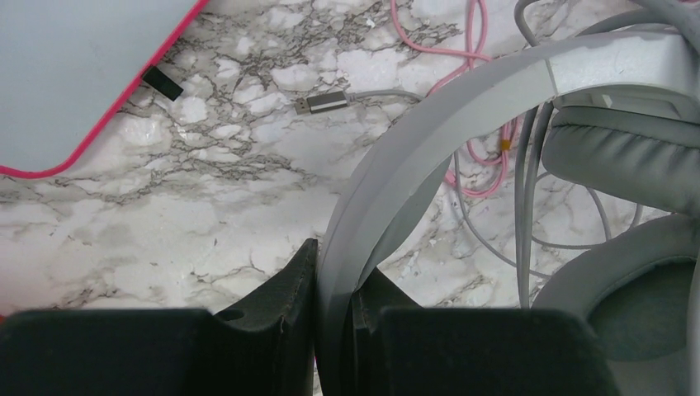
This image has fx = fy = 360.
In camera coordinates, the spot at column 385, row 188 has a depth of 3.4 in.
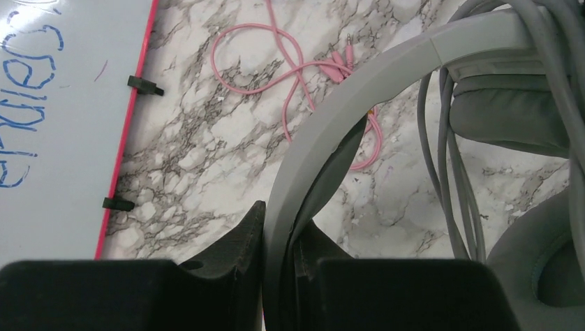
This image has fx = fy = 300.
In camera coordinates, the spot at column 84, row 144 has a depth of 13.9 in.
